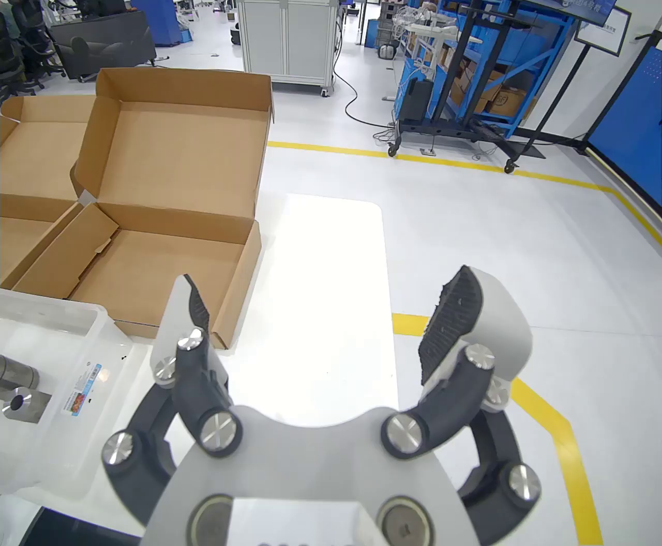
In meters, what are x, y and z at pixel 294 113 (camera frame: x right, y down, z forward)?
(-0.273, -1.525, 2.475)

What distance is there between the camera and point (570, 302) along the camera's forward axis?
3.787 feet

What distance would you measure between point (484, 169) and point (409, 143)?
0.648 metres

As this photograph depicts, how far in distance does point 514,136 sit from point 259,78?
3.029 metres

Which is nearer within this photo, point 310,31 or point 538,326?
point 538,326

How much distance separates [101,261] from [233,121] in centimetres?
35.3

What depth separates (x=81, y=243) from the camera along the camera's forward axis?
419mm

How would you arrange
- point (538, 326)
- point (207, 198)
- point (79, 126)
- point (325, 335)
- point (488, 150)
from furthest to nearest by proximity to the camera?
point (488, 150) > point (538, 326) > point (79, 126) > point (207, 198) > point (325, 335)

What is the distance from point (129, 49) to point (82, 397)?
166.46 inches

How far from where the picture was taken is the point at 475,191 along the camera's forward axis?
172.2 centimetres

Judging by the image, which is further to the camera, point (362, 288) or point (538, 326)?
point (538, 326)

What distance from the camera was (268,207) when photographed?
21.64 inches

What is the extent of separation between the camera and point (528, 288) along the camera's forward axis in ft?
3.932

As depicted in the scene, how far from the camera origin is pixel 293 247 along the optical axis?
488mm

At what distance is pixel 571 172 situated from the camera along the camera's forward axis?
2.033 meters

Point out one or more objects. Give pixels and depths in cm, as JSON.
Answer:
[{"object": "white table", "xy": [332, 244], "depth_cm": 49.6}, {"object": "cardboard box", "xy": [155, 259], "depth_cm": 45.3}]

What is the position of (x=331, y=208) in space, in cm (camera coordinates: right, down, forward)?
(2.2, -12.3, 55.6)

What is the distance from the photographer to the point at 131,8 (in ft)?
9.112
